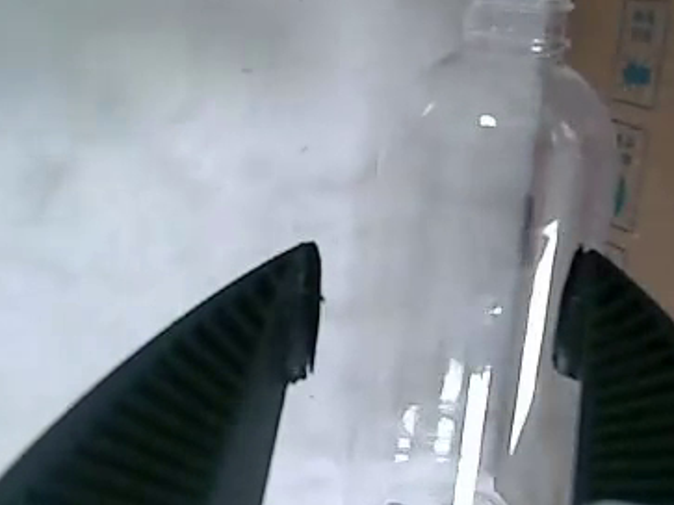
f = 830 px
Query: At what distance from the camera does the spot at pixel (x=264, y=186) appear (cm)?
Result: 16.7 cm
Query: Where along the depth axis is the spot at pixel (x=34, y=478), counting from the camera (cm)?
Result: 9.1 cm
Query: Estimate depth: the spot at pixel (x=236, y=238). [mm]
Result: 169 mm
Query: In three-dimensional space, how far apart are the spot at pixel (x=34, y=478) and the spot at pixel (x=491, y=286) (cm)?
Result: 11.8 cm
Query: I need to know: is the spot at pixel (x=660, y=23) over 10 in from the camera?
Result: No
